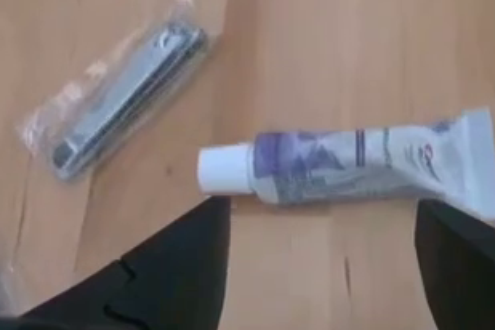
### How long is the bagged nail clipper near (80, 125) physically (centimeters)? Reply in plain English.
Best guess, 8.1 centimeters.

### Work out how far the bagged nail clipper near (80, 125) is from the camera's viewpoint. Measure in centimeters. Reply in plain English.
Around 20.4 centimeters.

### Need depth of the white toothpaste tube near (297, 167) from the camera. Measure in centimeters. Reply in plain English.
Close to 16.7 centimeters.

